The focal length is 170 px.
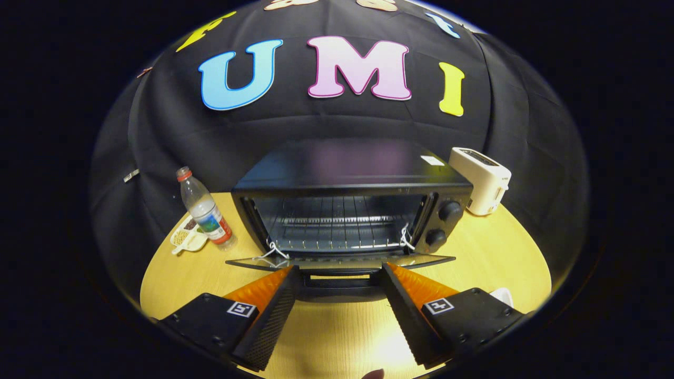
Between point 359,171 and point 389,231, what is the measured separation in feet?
0.550

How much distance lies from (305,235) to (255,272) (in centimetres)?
12.8

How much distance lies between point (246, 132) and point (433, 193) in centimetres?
56.9

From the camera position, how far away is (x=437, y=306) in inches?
2.40

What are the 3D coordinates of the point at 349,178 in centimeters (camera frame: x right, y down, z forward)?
(0.9, -2.3, 19.0)

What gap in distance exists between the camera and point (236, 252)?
0.970 feet

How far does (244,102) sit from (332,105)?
0.961 ft

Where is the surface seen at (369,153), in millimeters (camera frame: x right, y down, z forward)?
(45, -78, 267)

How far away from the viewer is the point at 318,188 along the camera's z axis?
175mm

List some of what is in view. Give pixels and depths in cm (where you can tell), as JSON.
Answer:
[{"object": "small white divided dish", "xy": [192, 240]}, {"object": "clear plastic water bottle", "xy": [205, 208]}, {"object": "white slot toaster", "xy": [480, 180], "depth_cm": 35.5}, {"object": "wire rack", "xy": [337, 226]}, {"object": "toaster oven", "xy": [352, 208], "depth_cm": 36.2}, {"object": "wooden table", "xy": [489, 252]}]

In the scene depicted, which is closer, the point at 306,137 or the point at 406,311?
the point at 406,311

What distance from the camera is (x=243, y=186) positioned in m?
0.175

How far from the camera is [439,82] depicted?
0.460m

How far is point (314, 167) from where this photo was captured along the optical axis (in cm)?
21.8

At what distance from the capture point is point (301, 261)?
0.270 metres

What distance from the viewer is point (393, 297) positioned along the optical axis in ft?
0.331

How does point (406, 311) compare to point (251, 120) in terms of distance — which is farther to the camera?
point (251, 120)
